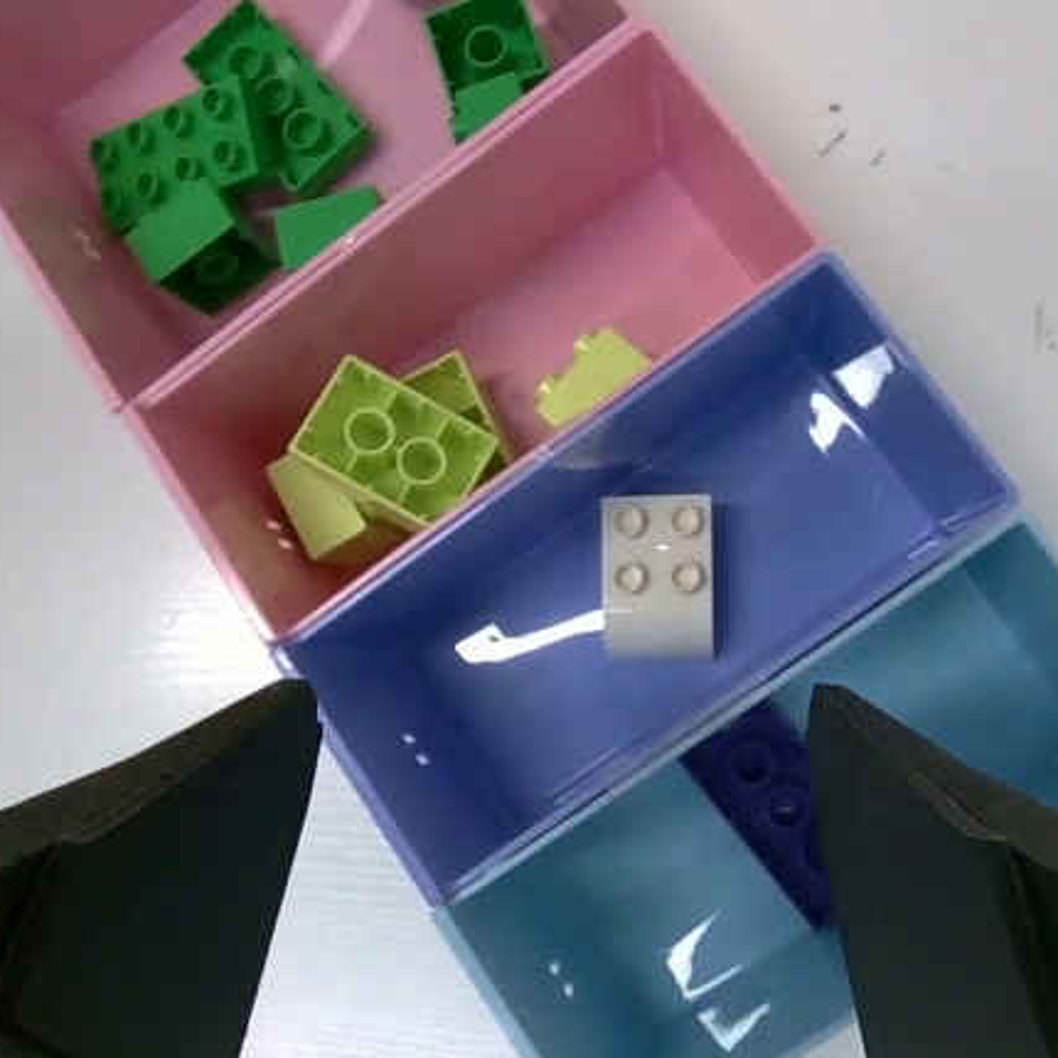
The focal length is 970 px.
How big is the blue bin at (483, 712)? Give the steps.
Real size ≈ 16.4 cm
Opposite edges: (355, 781), (925, 377)
Size in pixels = √((925 − 355)² + (781 − 377)²) = 699 px
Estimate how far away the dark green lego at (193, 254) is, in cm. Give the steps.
Real size ≈ 3.3 cm
Opposite edges: (158, 281), (244, 216)
Size in pixels = √((244 − 158)² + (281 − 216)²) = 108 px
Depth = focal length × real size / size in pixels = 970 × 3.3 / 108 = 29.6 cm
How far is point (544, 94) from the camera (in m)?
0.237
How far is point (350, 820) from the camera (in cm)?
30.6
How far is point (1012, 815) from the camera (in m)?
0.092
